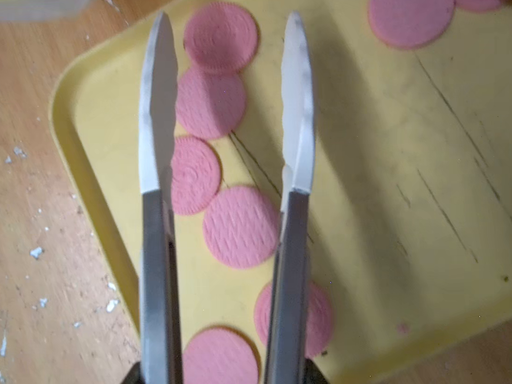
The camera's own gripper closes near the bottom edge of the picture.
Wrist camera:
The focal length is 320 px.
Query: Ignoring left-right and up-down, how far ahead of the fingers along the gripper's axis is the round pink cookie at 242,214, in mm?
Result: 94 millimeters
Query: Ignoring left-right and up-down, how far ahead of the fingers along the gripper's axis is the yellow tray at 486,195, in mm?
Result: 89 millimeters
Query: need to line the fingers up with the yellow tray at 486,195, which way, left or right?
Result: right
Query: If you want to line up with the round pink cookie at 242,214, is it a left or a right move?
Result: right
